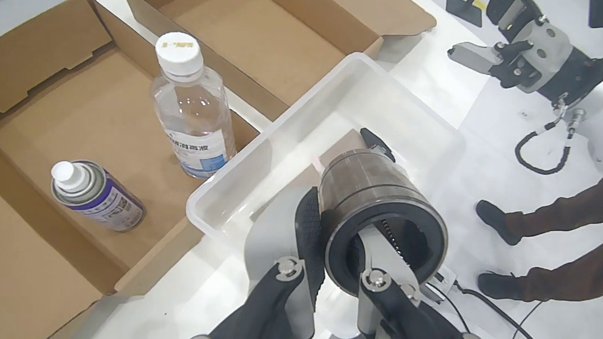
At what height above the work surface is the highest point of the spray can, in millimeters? Approximately 118mm
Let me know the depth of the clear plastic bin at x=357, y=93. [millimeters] Approximately 396mm
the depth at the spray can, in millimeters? Approximately 214mm
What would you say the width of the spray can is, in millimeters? Approximately 44mm
